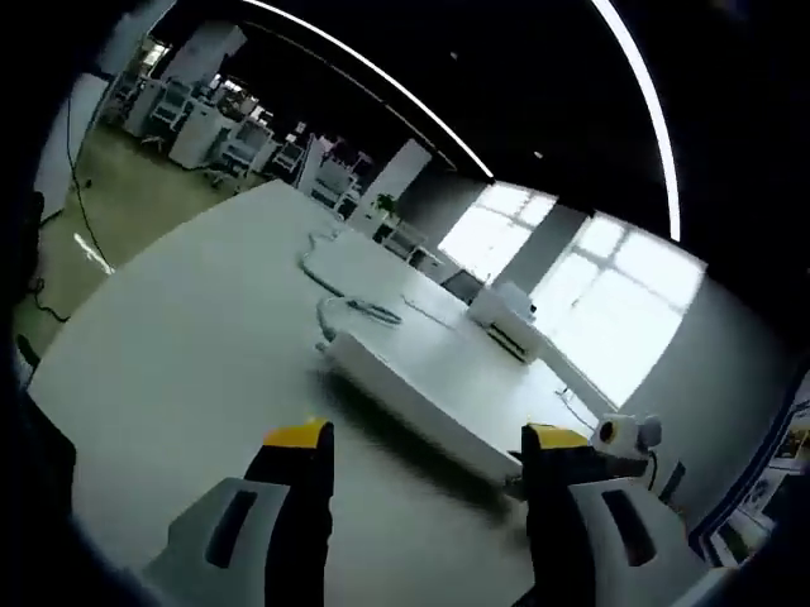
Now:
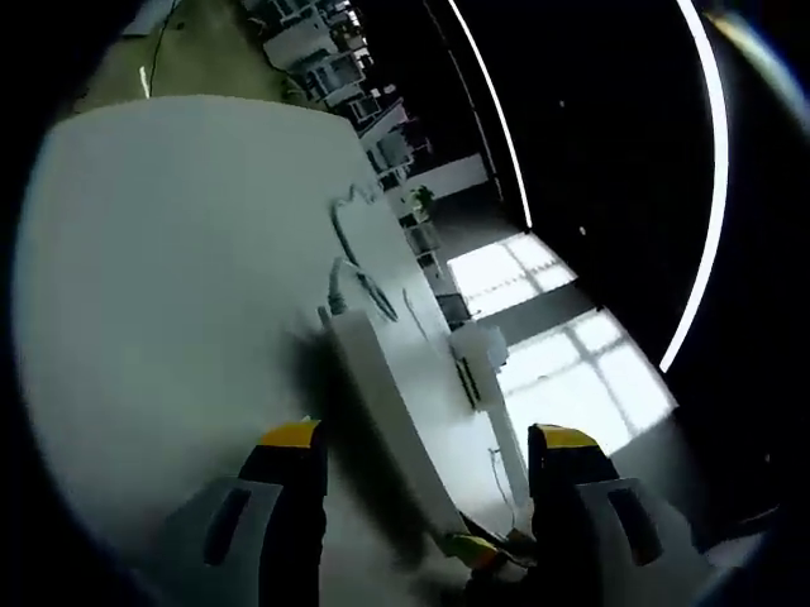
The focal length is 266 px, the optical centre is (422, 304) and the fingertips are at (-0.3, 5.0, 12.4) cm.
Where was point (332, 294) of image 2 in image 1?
[324, 330]
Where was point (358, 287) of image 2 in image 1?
[352, 313]
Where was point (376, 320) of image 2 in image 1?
[378, 333]
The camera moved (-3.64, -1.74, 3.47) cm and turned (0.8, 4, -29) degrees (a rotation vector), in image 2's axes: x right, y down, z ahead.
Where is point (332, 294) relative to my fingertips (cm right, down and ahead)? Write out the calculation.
Match in image 1: (324, 330)
Lens distortion: small
Without the rotation = (324, 330) rotated by (-0.8, -4, 29) degrees = (302, 277)
Shift in x = 302 − 332 = -30 px
Pixels from centre = 302 − 422 = -120 px
Depth = (focal length × move right − pixels from centre × move ahead) ÷ shift = (266 × (-3.64) − (-120) × 3.47) ÷ (-30) = (-968.24 − (-416.4)) ÷ (-30) = -551.84 ÷ (-30) = 18.4 cm
Right of the camera ≈ -6.5 cm
Down from the camera ≈ -0.8 cm
From the fingertips = (right, down, depth) − fingertips = (-6.5, -0.8, 18.4) − (-0.3, 5.0, 12.4) = (-6.2, -5.8, 6.0) cm
Between the fingers? no
